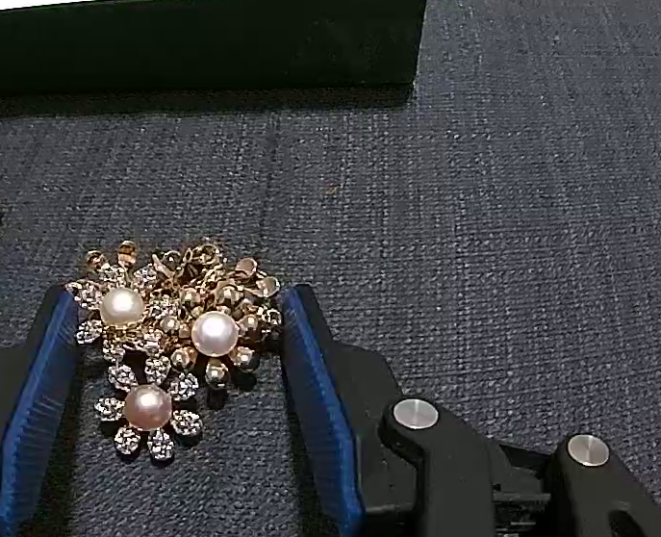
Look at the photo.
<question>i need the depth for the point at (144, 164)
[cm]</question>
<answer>~16.1 cm</answer>
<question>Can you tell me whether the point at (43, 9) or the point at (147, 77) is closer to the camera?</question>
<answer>The point at (43, 9)</answer>
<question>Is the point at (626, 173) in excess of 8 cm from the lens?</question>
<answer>Yes</answer>
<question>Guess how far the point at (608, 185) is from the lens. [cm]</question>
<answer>~16.2 cm</answer>
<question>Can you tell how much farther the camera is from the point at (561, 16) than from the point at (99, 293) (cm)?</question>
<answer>~7.9 cm</answer>
